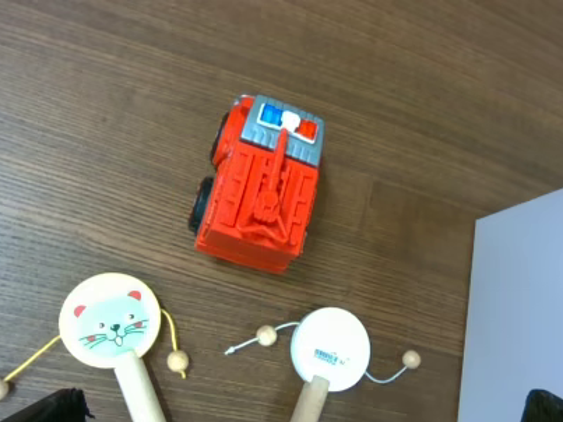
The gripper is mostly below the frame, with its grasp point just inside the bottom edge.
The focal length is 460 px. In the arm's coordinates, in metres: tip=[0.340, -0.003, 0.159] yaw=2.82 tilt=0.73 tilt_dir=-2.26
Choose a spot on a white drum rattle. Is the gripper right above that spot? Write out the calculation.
White drum rattle: at (328, 343)
Going straight down, the gripper lands at: (211, 372)
Offset right in the image ≈ 0.068 m
Offset up in the image ≈ 0.017 m
Image right, in the arm's axes = (cos(yaw), sin(yaw)) = (cos(2.82), sin(2.82)) = (-0.949, 0.316)
Image up, in the arm's axes = (-sin(yaw), cos(yaw)) = (-0.316, -0.949)
Move = offset right × image right + offset up × image up = 0.068 × (-0.949, 0.316) + 0.017 × (-0.316, -0.949) = (-0.070, 0.005) m
Goal = tip + move = (0.340, -0.003) + (-0.070, 0.005) = (0.270, 0.002) m
Length of the move = √((-0.070)² + 0.005²) = 0.070 m
Lined up (within 0.02 m)? 0.070 ≥ 0.02, so no
